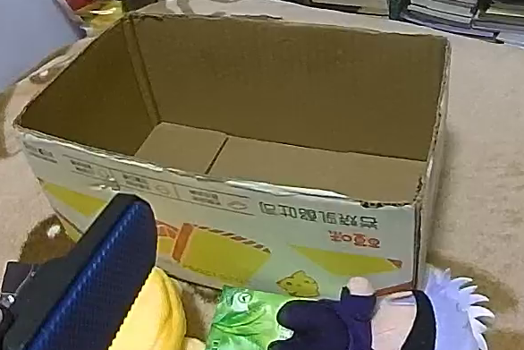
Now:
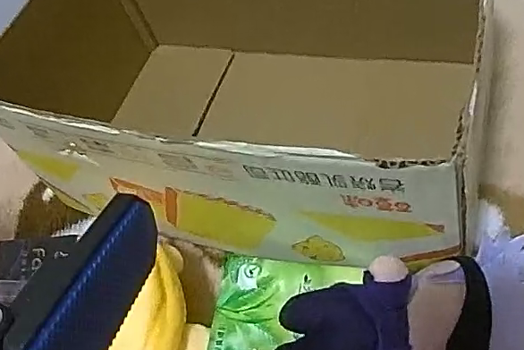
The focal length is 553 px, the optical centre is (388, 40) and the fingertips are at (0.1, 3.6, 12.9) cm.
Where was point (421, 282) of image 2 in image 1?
[383, 303]
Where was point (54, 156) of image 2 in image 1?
[86, 191]
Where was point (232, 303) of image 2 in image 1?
[227, 320]
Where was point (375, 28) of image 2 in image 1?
[350, 124]
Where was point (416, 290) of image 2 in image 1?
[378, 309]
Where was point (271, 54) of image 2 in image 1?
[259, 140]
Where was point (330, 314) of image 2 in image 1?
[314, 319]
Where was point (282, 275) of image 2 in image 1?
[269, 301]
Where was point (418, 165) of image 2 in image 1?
[390, 205]
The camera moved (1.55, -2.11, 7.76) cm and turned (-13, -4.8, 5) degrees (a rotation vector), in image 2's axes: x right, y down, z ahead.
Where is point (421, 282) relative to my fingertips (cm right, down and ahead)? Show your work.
Same point in image 1: (383, 303)
Lens distortion: too large to triangulate
Estimated depth ~ 18.7 cm
Right of the camera ~ 1.2 cm
Down from the camera ~ 8.8 cm
From the fingertips = (right, down, depth) - fingertips = (1.2, 8.8, 18.7) - (0.1, 3.6, 12.9) = (1.1, 5.2, 5.8) cm
Between the fingers? no
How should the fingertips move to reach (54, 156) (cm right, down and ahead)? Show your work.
Same point in image 1: (86, 191)
Lens distortion: too large to triangulate
Estimated depth ~ 22.5 cm
Right of the camera ~ -15.9 cm
Down from the camera ~ 5.5 cm
From the fingertips = (right, down, depth) - fingertips = (-15.9, 5.5, 22.5) - (0.1, 3.6, 12.9) = (-16.0, 1.9, 9.6) cm
Between the fingers? no
